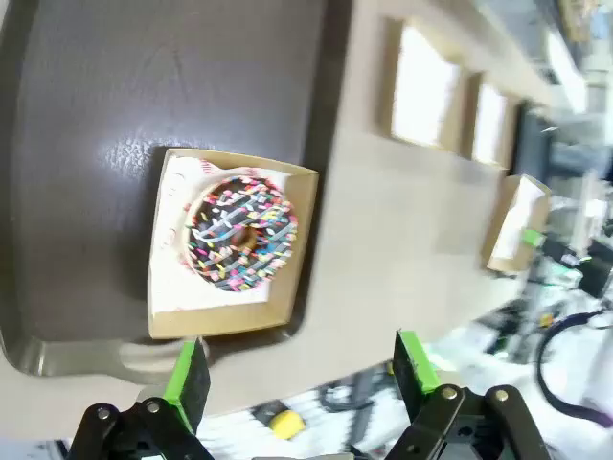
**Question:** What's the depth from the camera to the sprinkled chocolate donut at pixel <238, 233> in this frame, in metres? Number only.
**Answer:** 0.262

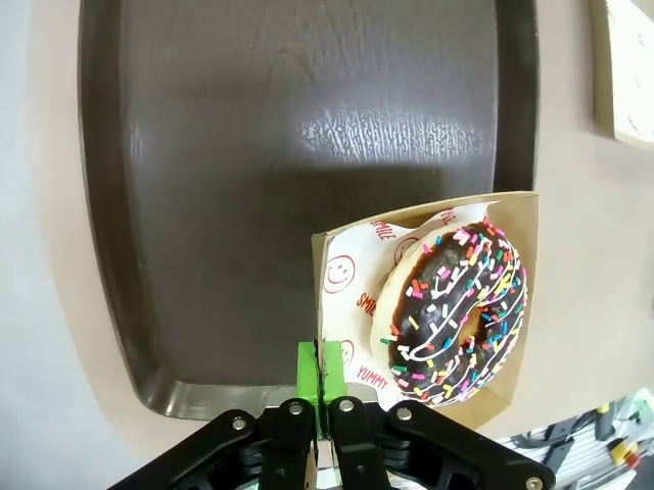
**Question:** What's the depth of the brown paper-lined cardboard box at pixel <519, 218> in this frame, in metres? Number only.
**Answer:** 0.174

